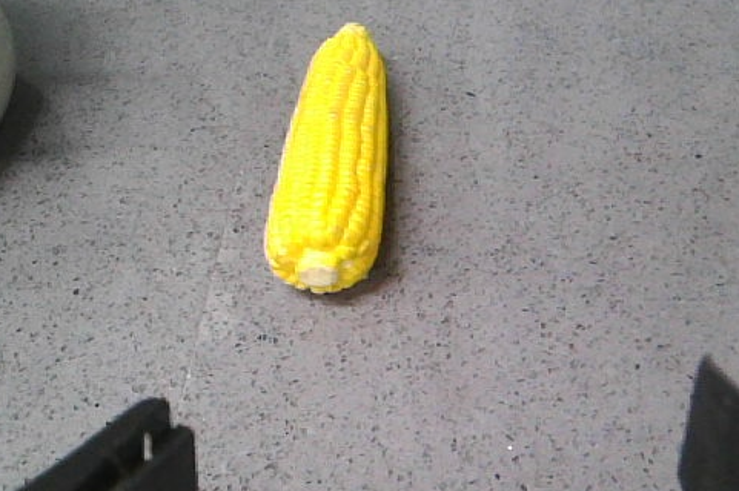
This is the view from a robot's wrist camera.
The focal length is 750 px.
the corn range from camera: 31.8 centimetres
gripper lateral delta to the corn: left: 4.4 centimetres
